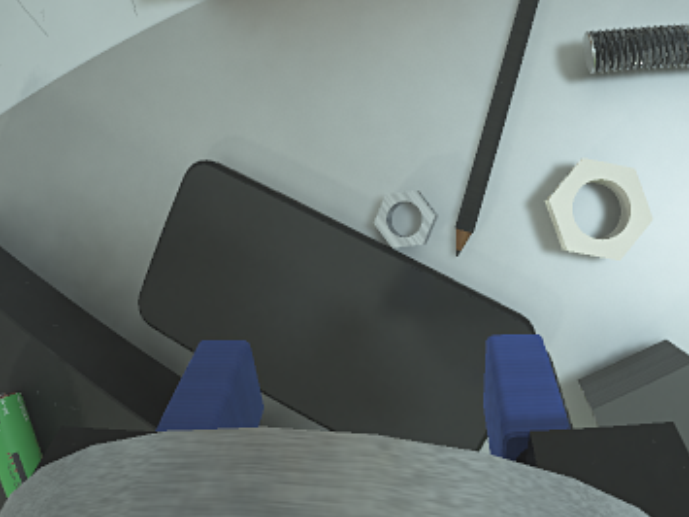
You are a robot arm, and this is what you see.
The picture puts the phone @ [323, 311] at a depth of 219 mm.
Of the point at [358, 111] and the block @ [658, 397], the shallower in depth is the block @ [658, 397].
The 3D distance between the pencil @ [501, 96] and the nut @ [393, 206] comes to 56 mm.
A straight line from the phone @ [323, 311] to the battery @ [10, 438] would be 134 mm long.
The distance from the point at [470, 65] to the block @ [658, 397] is 135 mm.
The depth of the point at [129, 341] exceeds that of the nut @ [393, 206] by 41 mm.
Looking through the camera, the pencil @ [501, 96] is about 200 mm away.
